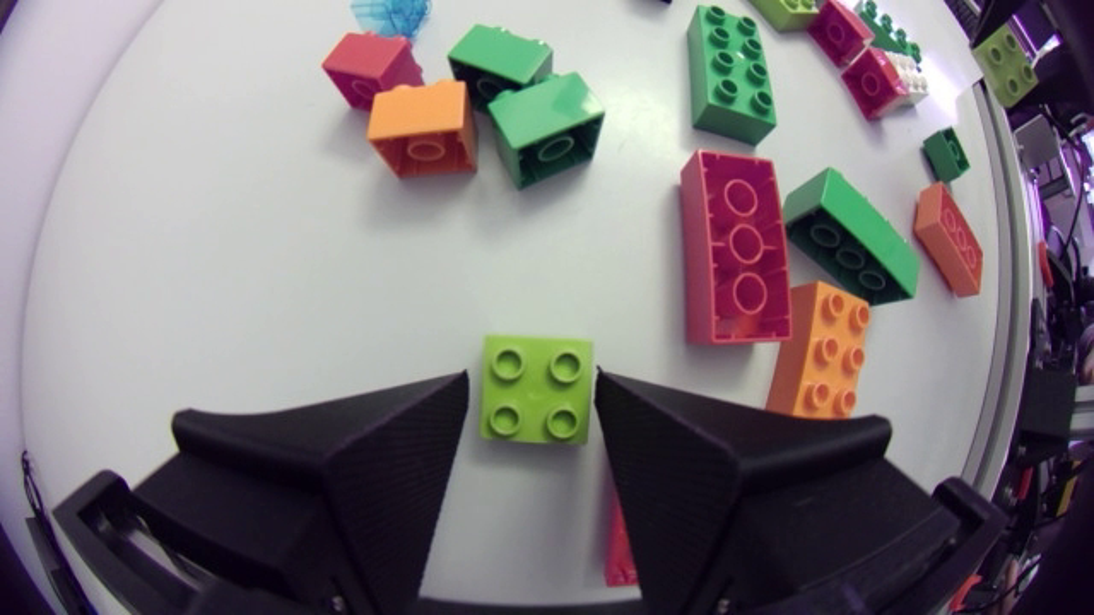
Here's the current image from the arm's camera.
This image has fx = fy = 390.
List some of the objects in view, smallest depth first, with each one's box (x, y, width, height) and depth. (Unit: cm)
red toy brick: [603, 490, 35, 96]; 10.0 cm
orange toy brick: [766, 282, 104, 137]; 10.4 cm
green toy brick: [487, 73, 118, 115]; 10.8 cm
green toy brick: [480, 335, 113, 109]; 10.9 cm
orange toy brick: [368, 80, 109, 98]; 10.9 cm
green toy brick: [448, 24, 104, 87]; 11.3 cm
red toy brick: [680, 150, 111, 195]; 11.4 cm
red toy brick: [321, 32, 101, 79]; 11.5 cm
green toy brick: [687, 5, 89, 140]; 12.2 cm

